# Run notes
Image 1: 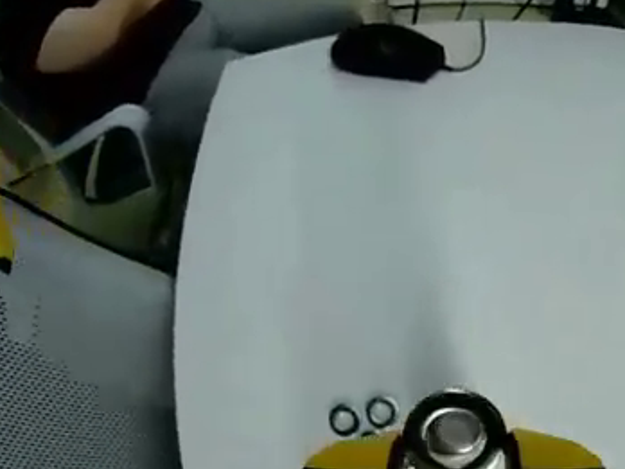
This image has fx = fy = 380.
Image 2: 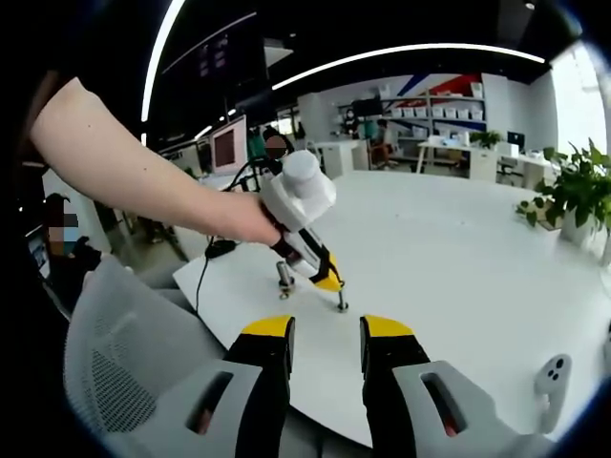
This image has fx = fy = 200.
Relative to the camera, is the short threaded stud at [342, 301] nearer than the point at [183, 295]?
yes
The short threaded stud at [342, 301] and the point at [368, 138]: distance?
157.1 inches
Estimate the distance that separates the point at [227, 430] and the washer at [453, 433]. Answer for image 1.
6.4 inches
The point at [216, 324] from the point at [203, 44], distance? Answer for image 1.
26.5 inches
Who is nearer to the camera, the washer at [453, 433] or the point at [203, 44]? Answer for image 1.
the washer at [453, 433]
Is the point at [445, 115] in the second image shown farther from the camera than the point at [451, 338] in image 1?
yes
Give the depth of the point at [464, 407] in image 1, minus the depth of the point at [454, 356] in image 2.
-3.4 inches
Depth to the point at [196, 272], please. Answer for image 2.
20.2 inches
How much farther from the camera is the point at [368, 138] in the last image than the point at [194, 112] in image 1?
119.0 inches
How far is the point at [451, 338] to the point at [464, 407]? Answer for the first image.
3.9 inches
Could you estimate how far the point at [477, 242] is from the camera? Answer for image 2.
16.2 inches
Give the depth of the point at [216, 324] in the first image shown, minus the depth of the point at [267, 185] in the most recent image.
1.6 inches
